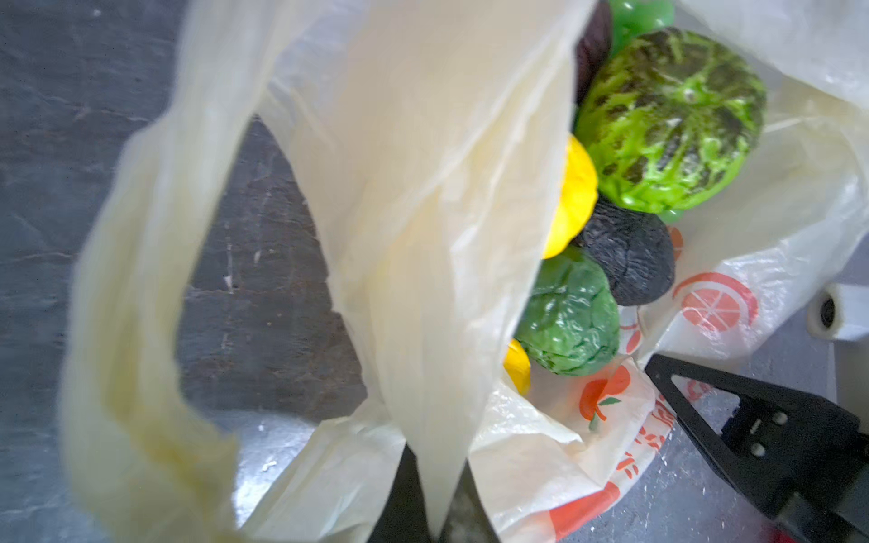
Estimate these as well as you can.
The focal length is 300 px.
What vertical direction in the picture is the yellow fruit located at x=571, y=197 from the green avocado located at x=569, y=324, up or down?
Answer: Up.
To get to the bumpy green fruit located at x=668, y=118, does the dark avocado located at x=630, y=263 need to travel up or down in the frame?
Answer: Up.
From what you can see, is the bumpy green fruit located at x=668, y=118 narrow enough to fit between fingers opened to 10 cm? Return a boolean.
Answer: True
